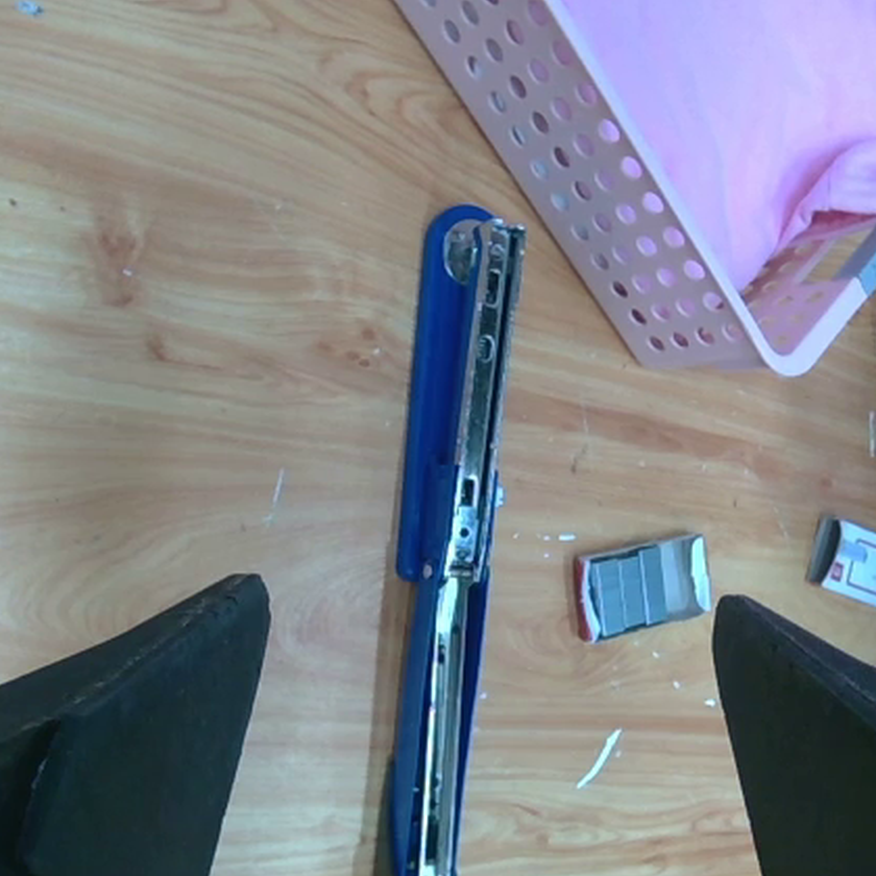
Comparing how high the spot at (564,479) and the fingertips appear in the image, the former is higher.
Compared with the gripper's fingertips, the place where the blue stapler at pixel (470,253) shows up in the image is higher.
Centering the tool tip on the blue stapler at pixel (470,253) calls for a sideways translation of 1.2 cm left.
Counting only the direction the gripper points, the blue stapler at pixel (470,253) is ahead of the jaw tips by 20.0 cm.
